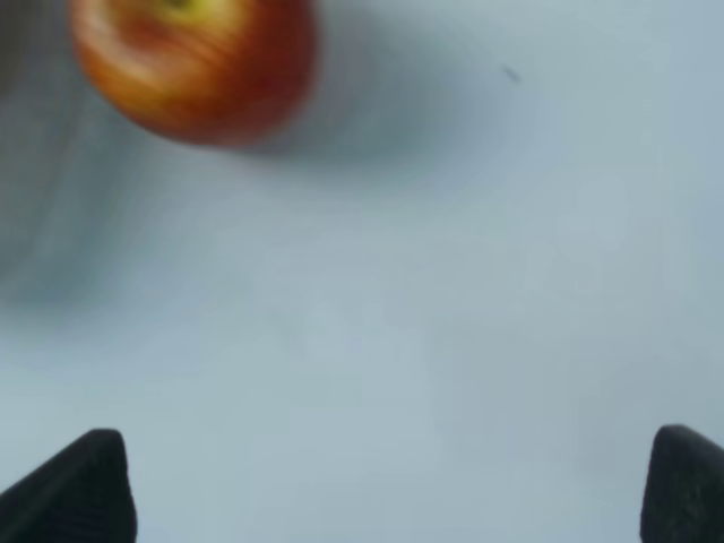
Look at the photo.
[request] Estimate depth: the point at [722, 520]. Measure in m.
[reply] Approximately 0.095 m.
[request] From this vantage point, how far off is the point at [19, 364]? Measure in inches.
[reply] Approximately 10.9 in.
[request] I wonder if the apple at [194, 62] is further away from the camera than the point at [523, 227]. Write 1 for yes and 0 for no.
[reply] 0
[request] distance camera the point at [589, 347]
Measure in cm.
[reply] Approximately 26.9 cm.
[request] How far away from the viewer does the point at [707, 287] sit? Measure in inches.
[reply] Approximately 10.5 in.
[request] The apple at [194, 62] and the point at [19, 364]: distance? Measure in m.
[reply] Approximately 0.152 m.
